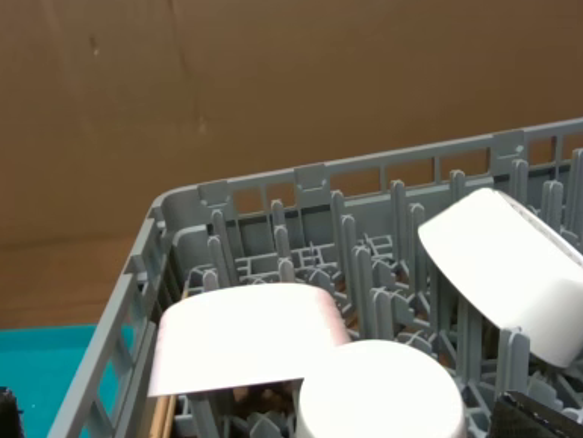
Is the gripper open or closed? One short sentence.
It looks open, with dark tips far apart at the left and right edges.
Taking pixel (536, 269) as the reference, how far behind it is pixel (117, 50) in depth in metres? Digits only.
0.287
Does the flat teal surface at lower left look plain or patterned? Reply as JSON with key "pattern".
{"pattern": "plain"}
Can you tell me which is farther away, pixel (167, 184) or pixel (429, 8)?
pixel (167, 184)
How far from the brown cardboard wall located at (229, 87) is pixel (21, 65) in metres? Digits only.
0.248
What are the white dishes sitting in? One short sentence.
They're sitting in a gray plastic dish rack with upright prongs.
I'd like the distance from the camera to pixel (70, 196). I need it in metres. Digits only.
0.624
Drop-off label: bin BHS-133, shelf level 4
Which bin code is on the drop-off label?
BHS-133
